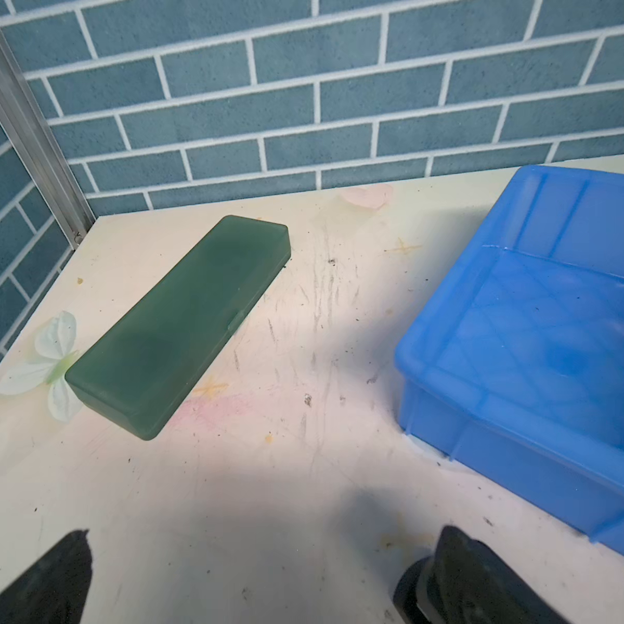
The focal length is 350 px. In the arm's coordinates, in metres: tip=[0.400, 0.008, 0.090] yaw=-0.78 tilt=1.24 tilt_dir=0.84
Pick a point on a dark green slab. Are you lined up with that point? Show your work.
Dark green slab: at (135, 375)
Going straight down, the gripper lands at: (284, 598)
Error right in the image ≈ -0.084 m
Error up in the image ≈ 0.104 m
Image right, in the arm's axes = (cos(yaw), sin(yaw)) = (cos(-0.78), sin(-0.78)) = (0.711, -0.703)
Image up, in the arm's axes = (-sin(yaw), cos(yaw)) = (0.703, 0.711)
Move = error right × image right + error up × image up = -0.084 × (0.711, -0.703) + 0.104 × (0.703, 0.711) = (0.013, 0.133) m
Target = tip + move = (0.400, 0.008) + (0.013, 0.133) = (0.413, 0.141) m
Length of the move = √(0.013² + 0.133²) = 0.134 m
Lined up (within 0.02 m)? 0.134 ≥ 0.02, so no
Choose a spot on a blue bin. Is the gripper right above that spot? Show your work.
Blue bin: at (586, 345)
Going straight down, the gripper lands at: (284, 598)
Error right in the image ≈ 0.187 m
Error up in the image ≈ 0.109 m
Image right, in the arm's axes = (cos(yaw), sin(yaw)) = (cos(-0.78), sin(-0.78)) = (0.711, -0.703)
Image up, in the arm's axes = (-sin(yaw), cos(yaw)) = (0.703, 0.711)
Move = error right × image right + error up × image up = 0.187 × (0.711, -0.703) + 0.109 × (0.703, 0.711) = (0.210, -0.054) m
Target = tip + move = (0.400, 0.008) + (0.210, -0.054) = (0.610, -0.046) m
Length of the move = √(0.210² + (-0.054)²) = 0.217 m
Lined up (within 0.02 m)? 0.217 ≥ 0.02, so no
